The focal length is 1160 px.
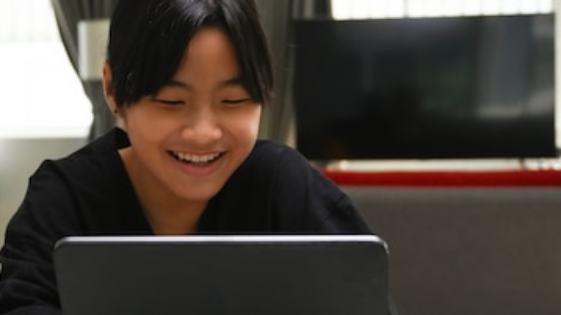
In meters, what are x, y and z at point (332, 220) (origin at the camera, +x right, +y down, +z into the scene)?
(0.06, 0.07, 1.38)

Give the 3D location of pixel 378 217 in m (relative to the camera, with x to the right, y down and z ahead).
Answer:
(0.27, 0.16, 3.20)

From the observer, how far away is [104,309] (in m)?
0.85

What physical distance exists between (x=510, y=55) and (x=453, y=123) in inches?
17.7

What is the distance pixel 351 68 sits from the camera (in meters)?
6.10

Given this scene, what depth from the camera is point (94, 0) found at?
623 cm

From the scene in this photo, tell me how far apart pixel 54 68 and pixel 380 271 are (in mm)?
5960

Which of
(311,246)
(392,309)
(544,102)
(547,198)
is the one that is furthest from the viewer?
(544,102)

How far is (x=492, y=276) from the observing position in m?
3.22

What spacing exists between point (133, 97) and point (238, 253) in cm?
43

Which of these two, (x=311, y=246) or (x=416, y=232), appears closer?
(x=311, y=246)

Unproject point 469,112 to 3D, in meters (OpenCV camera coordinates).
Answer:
(0.97, -0.23, 6.00)

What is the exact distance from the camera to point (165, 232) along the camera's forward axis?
1.40 m

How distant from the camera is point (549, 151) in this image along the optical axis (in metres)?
5.94

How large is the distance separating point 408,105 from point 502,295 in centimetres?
288

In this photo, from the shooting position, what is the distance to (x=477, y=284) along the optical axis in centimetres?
324

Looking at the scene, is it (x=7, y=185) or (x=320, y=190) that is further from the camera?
(x=7, y=185)

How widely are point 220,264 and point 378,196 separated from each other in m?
2.37

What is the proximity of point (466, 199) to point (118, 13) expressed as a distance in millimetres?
2001

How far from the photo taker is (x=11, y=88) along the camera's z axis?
21.7ft

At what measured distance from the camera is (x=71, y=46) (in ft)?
20.7

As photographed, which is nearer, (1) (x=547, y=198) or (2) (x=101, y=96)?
(1) (x=547, y=198)

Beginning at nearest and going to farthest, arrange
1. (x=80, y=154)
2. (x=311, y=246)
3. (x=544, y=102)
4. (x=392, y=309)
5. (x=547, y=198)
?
(x=311, y=246)
(x=392, y=309)
(x=80, y=154)
(x=547, y=198)
(x=544, y=102)
